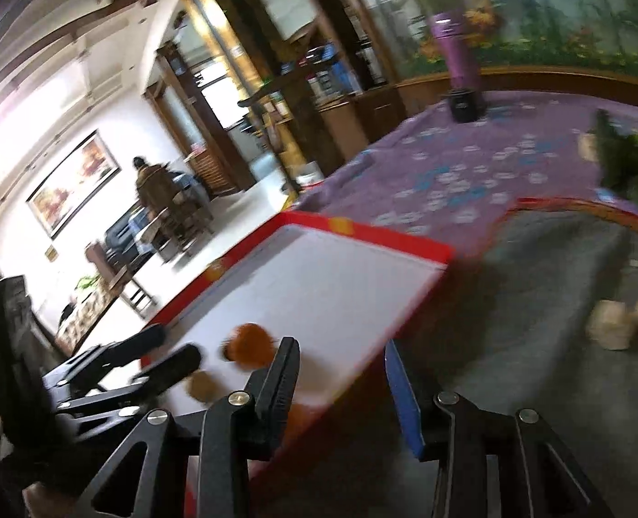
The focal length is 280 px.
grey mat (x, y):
(537, 324)
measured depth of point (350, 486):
11 cm
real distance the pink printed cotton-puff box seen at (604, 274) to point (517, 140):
pink printed cotton-puff box not visible
